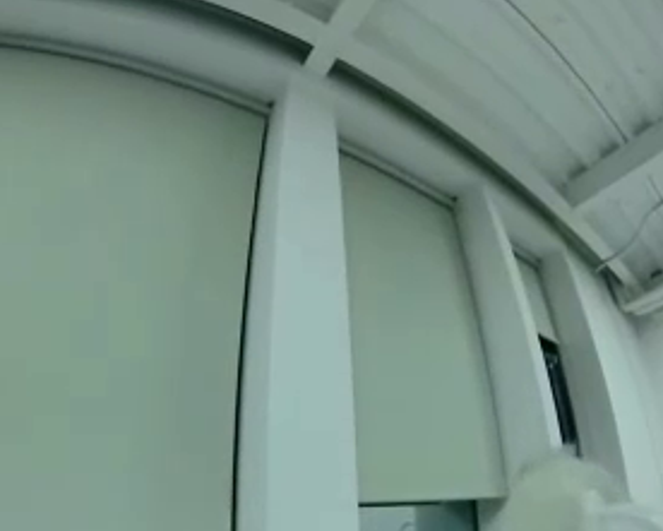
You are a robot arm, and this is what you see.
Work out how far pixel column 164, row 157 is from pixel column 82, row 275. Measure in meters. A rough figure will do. 0.6 metres.
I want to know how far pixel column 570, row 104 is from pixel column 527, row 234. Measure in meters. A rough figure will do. 1.0 metres.
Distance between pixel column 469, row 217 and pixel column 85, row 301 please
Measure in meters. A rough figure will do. 2.0 metres.
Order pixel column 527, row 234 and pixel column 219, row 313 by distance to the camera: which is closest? Pixel column 219, row 313.
